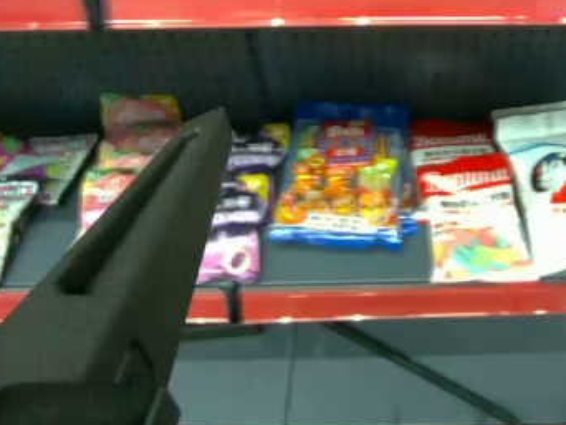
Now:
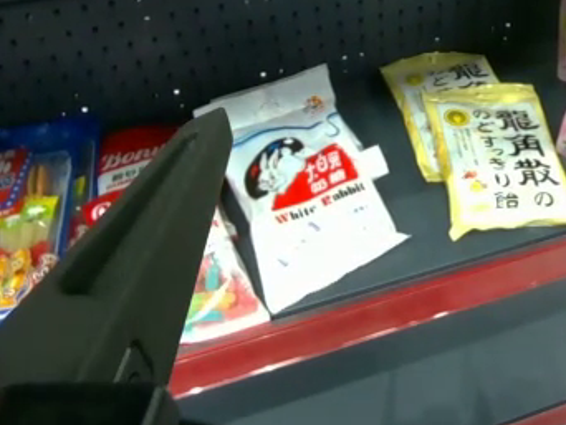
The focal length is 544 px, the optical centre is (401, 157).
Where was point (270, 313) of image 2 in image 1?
[539, 275]
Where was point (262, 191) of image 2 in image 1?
[543, 188]
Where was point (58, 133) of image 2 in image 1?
[386, 113]
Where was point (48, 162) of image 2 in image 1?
[386, 134]
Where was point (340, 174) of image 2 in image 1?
out of view
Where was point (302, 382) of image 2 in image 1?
[483, 341]
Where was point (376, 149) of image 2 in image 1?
out of view
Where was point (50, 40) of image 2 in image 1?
[408, 50]
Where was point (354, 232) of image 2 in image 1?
out of view
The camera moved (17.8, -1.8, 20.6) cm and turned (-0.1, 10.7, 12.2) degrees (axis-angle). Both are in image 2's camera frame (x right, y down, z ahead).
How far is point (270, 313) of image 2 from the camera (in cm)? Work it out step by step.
In image 1: (539, 275)
Lens distortion: small
Corrected for the turn = (539, 275) rotated by (0.1, -10.7, -12.2) degrees = (456, 250)
Shift in x = 456 − 270 = 186 px
Pixels from centre = 456 − 401 = 55 px
Depth = (focal length × move right − pixels from centre × move ahead) / shift = (544 × 17.8 − 55 × 20.6) / 186 = (9683.2 − 1133) / 186 = 8550.2 / 186 = 46.0 cm
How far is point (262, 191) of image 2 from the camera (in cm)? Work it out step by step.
In image 1: (543, 188)
Lens distortion: small
Corrected for the turn = (543, 188) rotated by (0.1, -10.7, -12.2) degrees = (442, 167)
Shift in x = 442 − 262 = 180 px
Pixels from centre = 442 − 401 = 41 px
Depth = (focal length × move right − pixels from centre × move ahead) / shift = (544 × 17.8 − 41 × 20.6) / 180 = (9683.2 − 844.6) / 180 = 8838.6 / 180 = 49.1 cm
